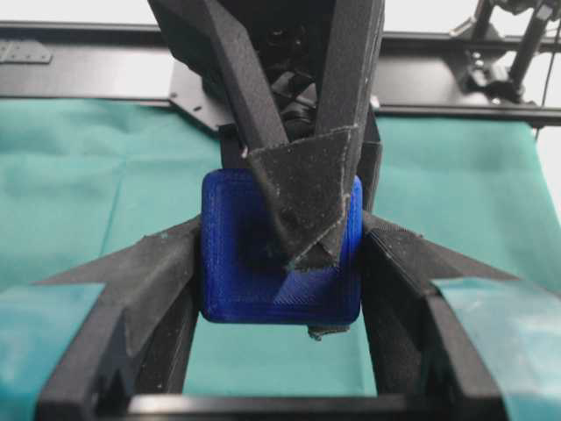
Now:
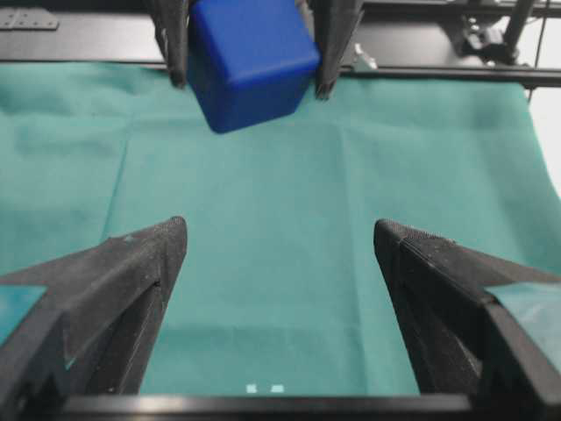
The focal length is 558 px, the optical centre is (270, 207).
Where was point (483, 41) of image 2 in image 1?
[488, 78]
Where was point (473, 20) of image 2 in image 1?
[478, 55]
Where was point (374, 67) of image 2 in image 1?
[376, 105]
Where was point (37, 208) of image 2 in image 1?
[23, 256]
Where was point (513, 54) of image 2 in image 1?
[518, 91]
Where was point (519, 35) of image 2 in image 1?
[525, 71]
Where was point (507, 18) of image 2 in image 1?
[512, 54]
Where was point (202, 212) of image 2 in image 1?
hidden
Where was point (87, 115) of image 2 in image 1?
[78, 155]
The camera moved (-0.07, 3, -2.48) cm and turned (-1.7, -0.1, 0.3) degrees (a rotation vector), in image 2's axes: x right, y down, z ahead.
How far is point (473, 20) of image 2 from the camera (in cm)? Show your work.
Same point in image 1: (478, 55)
Lens distortion: small
Corrected for the turn = (478, 55) rotated by (1.7, 0.1, -0.3) degrees = (480, 36)
Disparity in y = 36 − 20 = 16 px
Pixels from centre = 36 − 207 = -171 px
Depth = (focal length × move down − pixels from centre × move ahead) ÷ disparity = (558 × 3 − (-171) × (-2.48)) ÷ 16 = (1674 − 424.08) ÷ 16 = 1249.92 ÷ 16 = 78.1 cm
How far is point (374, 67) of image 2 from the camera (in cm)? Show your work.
Same point in image 1: (376, 105)
Lens distortion: small
Corrected for the turn = (376, 105) rotated by (1.7, 0.1, -0.3) degrees = (377, 87)
Disparity in y = 87 − 67 = 20 px
Pixels from centre = 87 − 207 = -120 px
Depth = (focal length × move down − pixels from centre × move ahead) ÷ disparity = (558 × 3 − (-120) × (-2.48)) ÷ 20 = (1674 − 297.6) ÷ 20 = 1376.4 ÷ 20 = 68.8 cm
